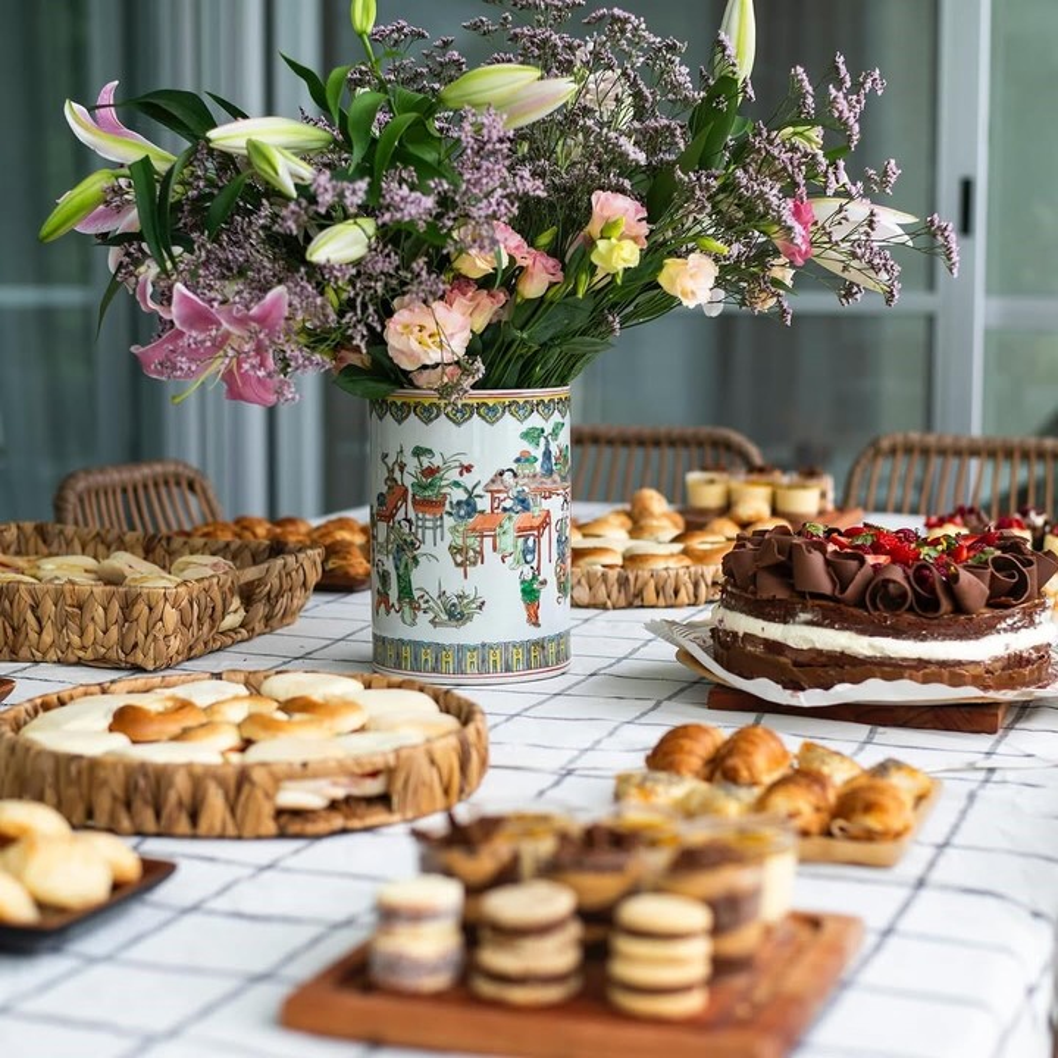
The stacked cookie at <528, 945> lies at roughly 1.7 m from the camera.
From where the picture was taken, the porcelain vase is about 2.5 m away.
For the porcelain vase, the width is 0.2 m.
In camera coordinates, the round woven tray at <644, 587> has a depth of 3.0 m.
